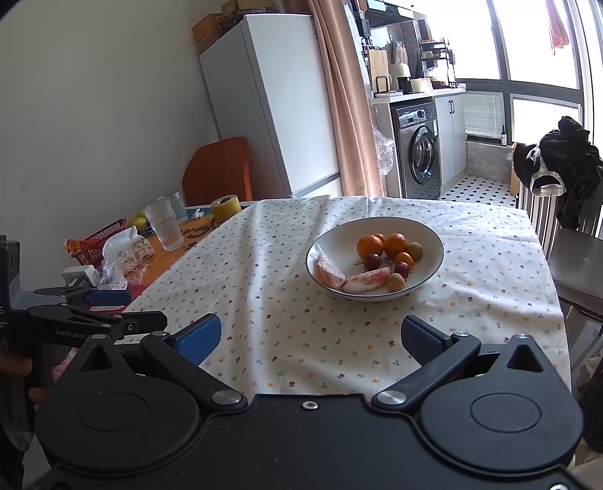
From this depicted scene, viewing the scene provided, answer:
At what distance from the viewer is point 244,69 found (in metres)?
1.033

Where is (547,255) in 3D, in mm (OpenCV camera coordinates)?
(1113, 29, 966)

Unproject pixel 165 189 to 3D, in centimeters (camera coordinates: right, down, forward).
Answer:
(-77.9, -32.6, 136.1)

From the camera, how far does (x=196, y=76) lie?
1264 millimetres

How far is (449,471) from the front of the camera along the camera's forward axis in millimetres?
33

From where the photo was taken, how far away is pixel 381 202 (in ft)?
2.073

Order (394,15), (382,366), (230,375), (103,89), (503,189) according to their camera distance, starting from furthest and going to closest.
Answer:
1. (503,189)
2. (394,15)
3. (103,89)
4. (230,375)
5. (382,366)

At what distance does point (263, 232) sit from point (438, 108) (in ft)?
6.646

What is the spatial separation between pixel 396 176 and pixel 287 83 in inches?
37.69

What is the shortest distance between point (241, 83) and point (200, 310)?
1.093m

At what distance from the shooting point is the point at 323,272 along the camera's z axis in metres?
0.357

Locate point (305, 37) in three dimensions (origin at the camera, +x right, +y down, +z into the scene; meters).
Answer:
(-0.018, -0.998, 1.052)

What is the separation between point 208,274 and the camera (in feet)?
1.711

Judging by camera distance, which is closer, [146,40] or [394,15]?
[146,40]

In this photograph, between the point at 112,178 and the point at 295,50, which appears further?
the point at 112,178

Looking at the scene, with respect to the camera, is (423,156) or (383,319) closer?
(383,319)

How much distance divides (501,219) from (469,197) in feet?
6.375

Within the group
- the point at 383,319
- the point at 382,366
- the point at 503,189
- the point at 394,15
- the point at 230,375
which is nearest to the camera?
the point at 382,366

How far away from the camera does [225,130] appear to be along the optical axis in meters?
1.404

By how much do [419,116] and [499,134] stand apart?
1.186 meters

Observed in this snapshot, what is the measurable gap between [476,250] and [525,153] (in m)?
0.915

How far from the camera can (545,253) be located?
974 millimetres

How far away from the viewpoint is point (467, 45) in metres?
1.868
